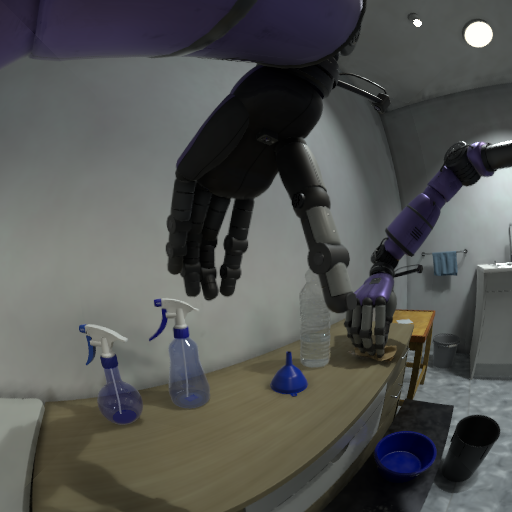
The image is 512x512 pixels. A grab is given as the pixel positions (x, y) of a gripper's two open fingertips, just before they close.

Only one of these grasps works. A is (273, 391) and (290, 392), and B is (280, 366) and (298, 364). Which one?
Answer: B

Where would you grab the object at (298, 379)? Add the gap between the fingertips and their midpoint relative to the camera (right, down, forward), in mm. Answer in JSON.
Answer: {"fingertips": [[278, 367], [299, 365]], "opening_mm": 47, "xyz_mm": [75, 250, 465]}

